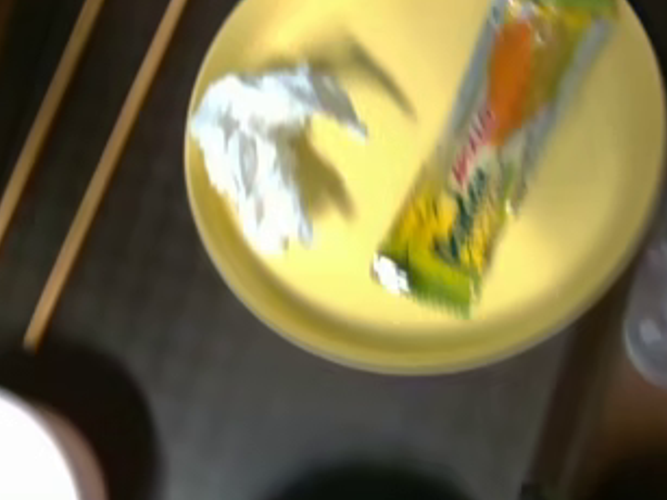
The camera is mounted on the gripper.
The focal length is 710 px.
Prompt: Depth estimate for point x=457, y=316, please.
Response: 29.1cm

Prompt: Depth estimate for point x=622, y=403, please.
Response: 28.3cm

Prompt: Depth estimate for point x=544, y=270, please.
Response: 28.7cm

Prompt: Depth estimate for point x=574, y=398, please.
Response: 28.4cm

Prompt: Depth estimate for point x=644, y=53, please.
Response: 28.1cm

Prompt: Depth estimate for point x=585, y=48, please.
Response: 28.8cm

